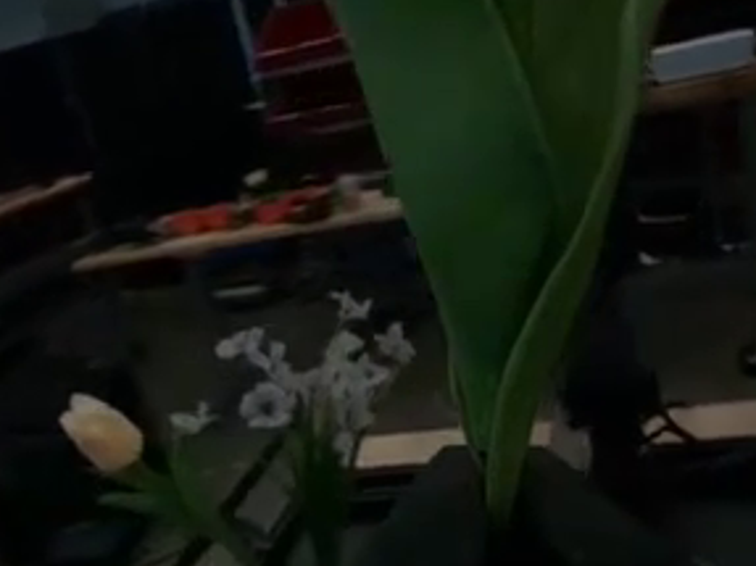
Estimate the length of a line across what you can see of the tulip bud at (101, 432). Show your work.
Physical size ≈ 5.2 cm
Opposite edges: (72, 403), (129, 461)
Apparent size = √((129 − 72)² + (461 − 403)²) = 81 px
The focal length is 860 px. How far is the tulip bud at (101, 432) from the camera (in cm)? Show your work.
Depth = focal length × physical size ÷ apparent size = 860 × 5.2 ÷ 81 = 55.2 cm
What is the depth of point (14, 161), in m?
4.29
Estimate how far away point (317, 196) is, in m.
3.23
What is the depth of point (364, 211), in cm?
306.2
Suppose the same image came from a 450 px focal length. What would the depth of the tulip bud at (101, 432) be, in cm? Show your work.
Depth = focal length × physical size ÷ apparent size = 450 × 5.2 ÷ 81 = 28.9 cm
